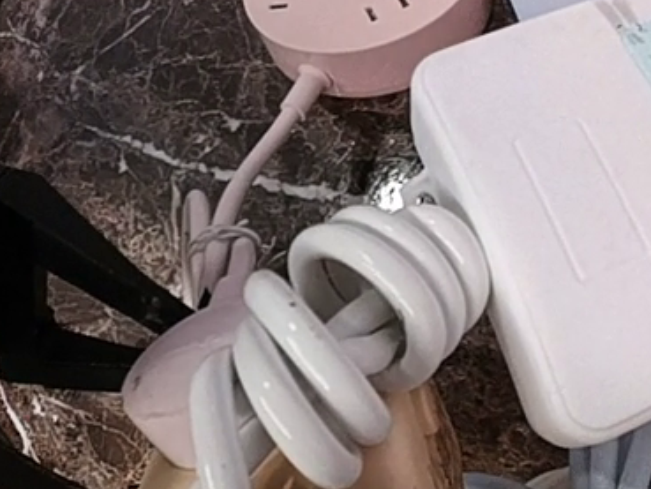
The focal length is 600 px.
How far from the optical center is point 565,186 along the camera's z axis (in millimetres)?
102

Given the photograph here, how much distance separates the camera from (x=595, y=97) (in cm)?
10.7

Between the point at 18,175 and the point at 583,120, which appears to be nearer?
the point at 583,120

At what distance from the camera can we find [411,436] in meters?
0.104

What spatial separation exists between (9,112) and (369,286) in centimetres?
36.7

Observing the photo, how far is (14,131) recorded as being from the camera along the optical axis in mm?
364

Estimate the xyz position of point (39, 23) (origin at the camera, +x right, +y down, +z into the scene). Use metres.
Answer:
(-0.204, -0.161, 0.383)

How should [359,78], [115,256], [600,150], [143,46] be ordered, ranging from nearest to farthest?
[600,150] < [115,256] < [359,78] < [143,46]

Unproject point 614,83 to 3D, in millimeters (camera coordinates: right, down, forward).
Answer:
(57, -30, 107)

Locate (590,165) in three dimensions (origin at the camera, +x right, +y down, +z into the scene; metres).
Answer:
(0.048, -0.014, 0.103)

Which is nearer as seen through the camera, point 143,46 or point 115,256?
point 115,256

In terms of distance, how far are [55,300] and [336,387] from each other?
10.54 inches

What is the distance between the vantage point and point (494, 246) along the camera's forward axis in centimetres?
10.1

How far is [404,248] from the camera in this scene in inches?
3.95

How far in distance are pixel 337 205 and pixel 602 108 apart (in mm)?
148

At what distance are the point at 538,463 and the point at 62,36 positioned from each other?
372 mm

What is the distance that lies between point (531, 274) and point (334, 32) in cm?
14.5

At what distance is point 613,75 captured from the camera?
0.107 metres

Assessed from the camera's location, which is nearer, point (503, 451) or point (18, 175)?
point (18, 175)

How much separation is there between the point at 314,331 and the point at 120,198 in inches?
9.47

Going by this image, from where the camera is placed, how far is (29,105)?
0.363m

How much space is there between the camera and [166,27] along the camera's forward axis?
1.039ft

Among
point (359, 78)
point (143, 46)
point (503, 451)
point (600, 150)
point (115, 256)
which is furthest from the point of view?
point (143, 46)
